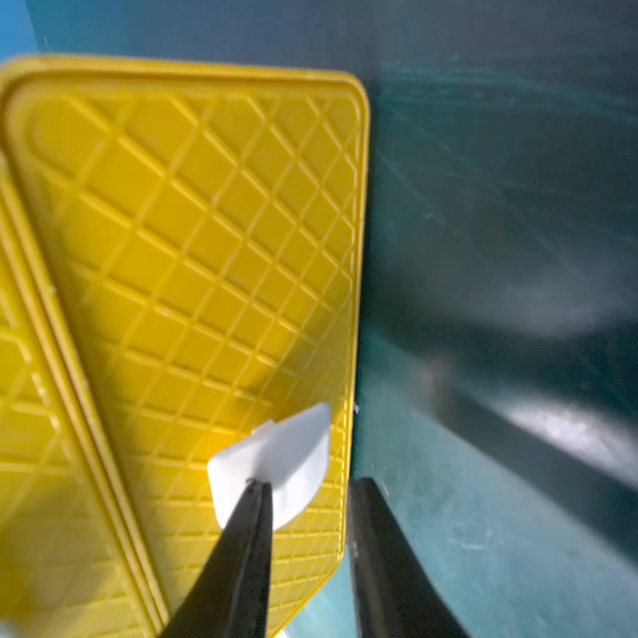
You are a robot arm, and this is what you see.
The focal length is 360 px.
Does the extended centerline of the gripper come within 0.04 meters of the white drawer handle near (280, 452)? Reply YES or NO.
YES.
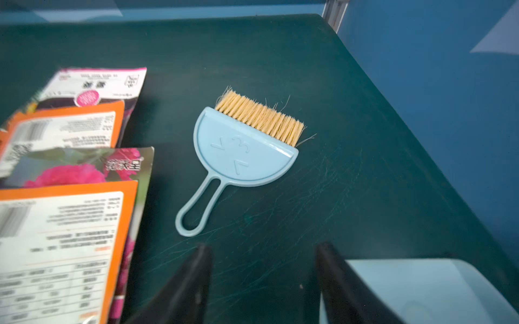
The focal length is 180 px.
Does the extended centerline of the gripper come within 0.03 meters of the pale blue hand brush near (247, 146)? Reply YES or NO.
YES.
